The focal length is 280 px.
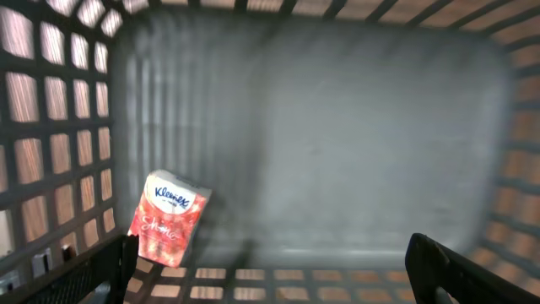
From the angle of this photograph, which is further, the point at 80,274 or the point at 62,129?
the point at 62,129

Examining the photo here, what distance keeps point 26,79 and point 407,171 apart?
0.301 meters

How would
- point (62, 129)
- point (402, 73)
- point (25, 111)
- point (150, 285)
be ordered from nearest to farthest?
1. point (25, 111)
2. point (62, 129)
3. point (150, 285)
4. point (402, 73)

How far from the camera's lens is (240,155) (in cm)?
25.1

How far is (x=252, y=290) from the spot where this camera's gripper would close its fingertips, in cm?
15.8

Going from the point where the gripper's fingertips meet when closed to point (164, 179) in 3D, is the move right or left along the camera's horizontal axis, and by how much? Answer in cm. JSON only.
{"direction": "left", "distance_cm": 8.6}

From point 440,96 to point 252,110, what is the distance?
0.590 feet

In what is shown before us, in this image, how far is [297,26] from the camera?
236 millimetres

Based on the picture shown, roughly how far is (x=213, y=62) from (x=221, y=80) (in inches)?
0.63

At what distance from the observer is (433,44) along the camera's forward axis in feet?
0.819

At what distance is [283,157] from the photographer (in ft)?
0.837

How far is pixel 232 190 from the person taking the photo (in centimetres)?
25.6

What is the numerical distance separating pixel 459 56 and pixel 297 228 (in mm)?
223

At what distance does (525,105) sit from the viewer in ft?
0.790

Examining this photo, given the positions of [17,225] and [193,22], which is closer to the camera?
[17,225]

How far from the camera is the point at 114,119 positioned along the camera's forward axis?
0.228m

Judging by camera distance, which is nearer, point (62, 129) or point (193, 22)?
point (62, 129)

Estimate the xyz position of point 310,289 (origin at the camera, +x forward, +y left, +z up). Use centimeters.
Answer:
(23.3, -3.4, -11.7)

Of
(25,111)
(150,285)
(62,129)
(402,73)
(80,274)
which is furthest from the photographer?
(402,73)

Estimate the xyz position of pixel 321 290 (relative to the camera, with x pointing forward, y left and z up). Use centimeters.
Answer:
(23.1, -4.4, -11.7)

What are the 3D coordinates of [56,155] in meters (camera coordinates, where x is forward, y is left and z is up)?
(0.173, 0.137, -0.002)

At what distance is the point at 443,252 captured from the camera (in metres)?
0.076

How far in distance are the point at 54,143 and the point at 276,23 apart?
0.187m

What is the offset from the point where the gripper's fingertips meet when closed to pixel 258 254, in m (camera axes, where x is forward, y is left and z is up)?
(0.167, 0.011, -0.064)

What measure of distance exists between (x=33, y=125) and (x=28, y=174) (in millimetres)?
28

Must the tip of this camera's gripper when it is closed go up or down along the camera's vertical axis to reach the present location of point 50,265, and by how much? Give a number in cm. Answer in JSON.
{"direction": "down", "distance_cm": 3.9}

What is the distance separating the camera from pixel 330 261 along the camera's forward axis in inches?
10.36
